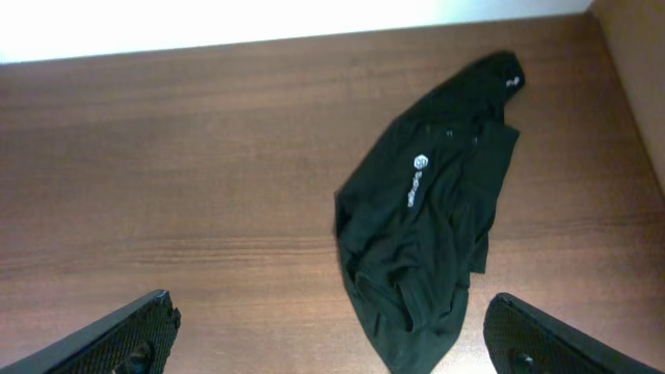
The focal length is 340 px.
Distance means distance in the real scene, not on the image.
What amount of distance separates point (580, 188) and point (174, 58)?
76.4cm

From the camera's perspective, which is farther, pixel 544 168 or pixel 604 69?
pixel 604 69

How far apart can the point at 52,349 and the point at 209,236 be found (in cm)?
50.6

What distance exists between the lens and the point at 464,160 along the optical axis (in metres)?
0.545

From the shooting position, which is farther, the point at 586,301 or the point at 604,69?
the point at 604,69

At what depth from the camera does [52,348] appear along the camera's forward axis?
0.200 feet

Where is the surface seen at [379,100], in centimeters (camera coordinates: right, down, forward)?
(9.1, -15.5, 60.9)

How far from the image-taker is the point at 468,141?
0.552 m

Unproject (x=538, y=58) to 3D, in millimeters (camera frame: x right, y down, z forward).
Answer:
(391, -238, 624)

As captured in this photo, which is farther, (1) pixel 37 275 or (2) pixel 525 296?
(1) pixel 37 275

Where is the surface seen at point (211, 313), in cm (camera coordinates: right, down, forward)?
(-17.8, 19.2, 50.7)

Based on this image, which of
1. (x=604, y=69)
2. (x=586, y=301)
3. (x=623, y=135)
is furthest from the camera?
(x=604, y=69)

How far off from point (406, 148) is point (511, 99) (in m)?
0.218

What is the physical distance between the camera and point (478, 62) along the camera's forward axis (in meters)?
0.613

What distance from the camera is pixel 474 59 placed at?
629 millimetres

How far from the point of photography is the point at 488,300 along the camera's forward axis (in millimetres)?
497

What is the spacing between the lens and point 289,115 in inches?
23.84

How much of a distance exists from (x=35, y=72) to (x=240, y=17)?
16.93 inches

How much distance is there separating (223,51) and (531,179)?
60.3cm

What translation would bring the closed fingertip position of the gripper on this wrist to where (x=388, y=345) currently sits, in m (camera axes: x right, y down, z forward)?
(0.083, 0.192, 0.382)

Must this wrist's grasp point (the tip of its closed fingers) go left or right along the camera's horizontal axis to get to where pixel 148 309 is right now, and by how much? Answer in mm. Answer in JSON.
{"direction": "left", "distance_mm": 44}

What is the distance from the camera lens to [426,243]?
503 millimetres

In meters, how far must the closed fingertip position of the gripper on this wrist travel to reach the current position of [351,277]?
0.421

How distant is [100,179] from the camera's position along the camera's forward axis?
58.2 cm

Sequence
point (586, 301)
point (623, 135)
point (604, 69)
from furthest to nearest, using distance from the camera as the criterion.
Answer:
point (604, 69), point (623, 135), point (586, 301)

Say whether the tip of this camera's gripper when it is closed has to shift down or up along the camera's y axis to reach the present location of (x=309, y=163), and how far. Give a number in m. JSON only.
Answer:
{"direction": "up", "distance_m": 0.073}

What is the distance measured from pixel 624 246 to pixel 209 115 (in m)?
0.715
